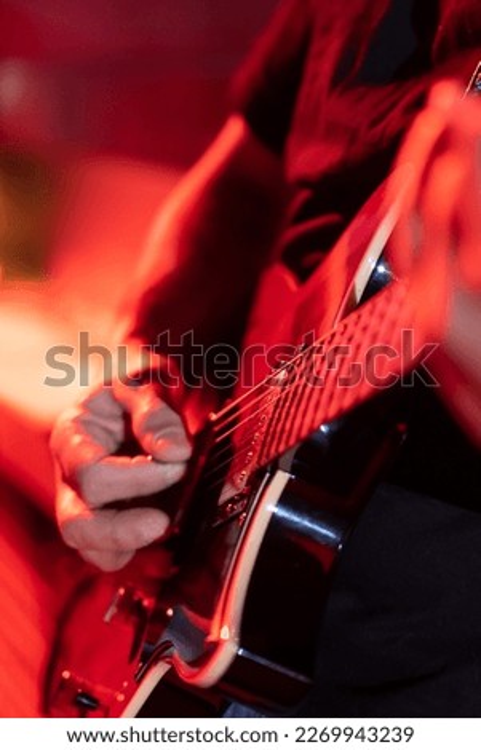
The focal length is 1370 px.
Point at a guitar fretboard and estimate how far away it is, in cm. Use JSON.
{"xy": [323, 382], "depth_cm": 103.9}
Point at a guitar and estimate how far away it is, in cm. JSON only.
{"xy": [258, 501], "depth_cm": 109.8}
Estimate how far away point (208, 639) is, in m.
1.117
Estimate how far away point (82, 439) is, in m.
1.243
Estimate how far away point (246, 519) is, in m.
1.105
